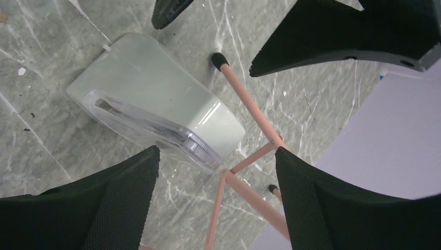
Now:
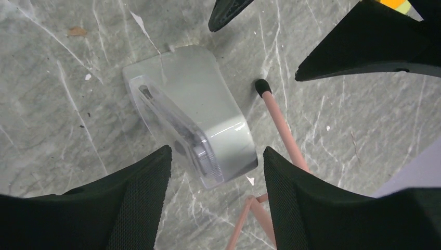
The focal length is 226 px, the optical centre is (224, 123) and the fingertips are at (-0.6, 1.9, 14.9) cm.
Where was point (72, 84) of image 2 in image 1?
[3, 82]
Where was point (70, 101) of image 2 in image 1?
[4, 102]
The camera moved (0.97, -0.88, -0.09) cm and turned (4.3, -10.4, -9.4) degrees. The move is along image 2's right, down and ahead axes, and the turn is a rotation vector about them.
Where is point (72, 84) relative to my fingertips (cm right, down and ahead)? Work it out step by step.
In image 1: (3, 82)
Lens distortion: small
Corrected for the turn = (3, 82) rotated by (-4.3, 10.4, 9.4) degrees = (81, 76)
Parallax in x = 81 - 72 = 9 px, too small to triangulate
Depth: about 25.8 cm
Right of the camera: about -17.5 cm
Down from the camera: about -4.5 cm
From the fingertips = (right, down, depth) - fingertips = (-17.5, -4.5, 25.8) - (-0.6, 1.9, 14.9) = (-16.9, -6.4, 10.9) cm
Between the fingers? no
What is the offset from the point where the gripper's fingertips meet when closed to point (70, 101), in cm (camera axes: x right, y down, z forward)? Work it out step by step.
In image 1: (4, 102)
Lens distortion: small
Corrected for the turn = (4, 102) rotated by (-4.3, 10.4, 9.4) degrees = (78, 93)
Parallax in x = 78 - 70 = 8 px, too small to triangulate
Depth: about 26.2 cm
Right of the camera: about -18.1 cm
Down from the camera: about -2.6 cm
From the fingertips = (right, down, depth) - fingertips = (-18.1, -2.6, 26.2) - (-0.6, 1.9, 14.9) = (-17.5, -4.5, 11.3) cm
Between the fingers? no
